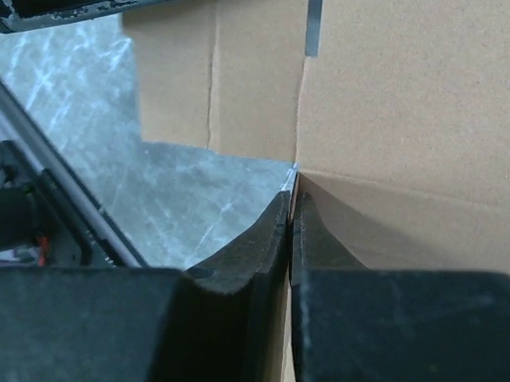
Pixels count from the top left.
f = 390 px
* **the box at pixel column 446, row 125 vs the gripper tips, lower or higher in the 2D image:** Higher.
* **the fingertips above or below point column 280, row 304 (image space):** Above.
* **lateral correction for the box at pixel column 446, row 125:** Right.
